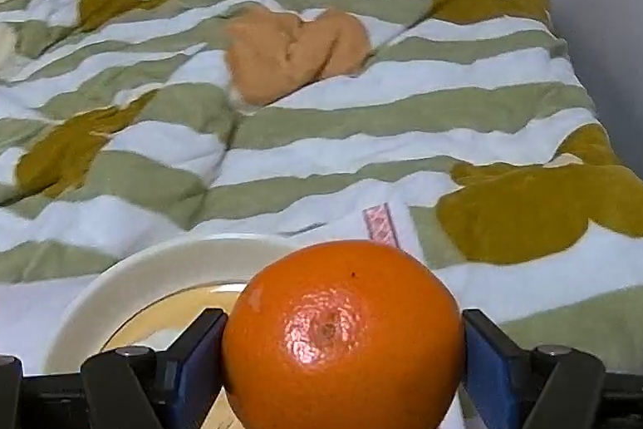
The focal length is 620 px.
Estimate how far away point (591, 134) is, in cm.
66.7
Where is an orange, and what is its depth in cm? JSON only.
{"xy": [346, 339], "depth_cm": 11.0}
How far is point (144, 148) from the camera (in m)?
0.716
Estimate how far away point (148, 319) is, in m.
0.355
